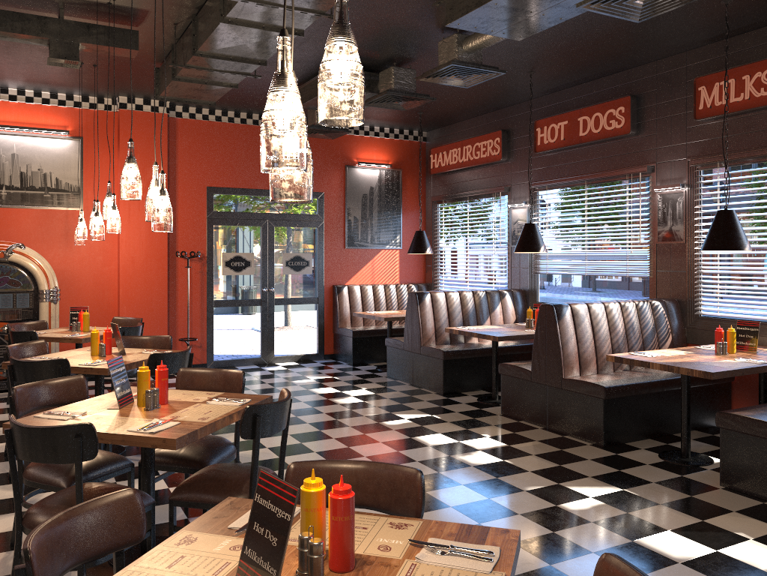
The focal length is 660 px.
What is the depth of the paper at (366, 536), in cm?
193.0
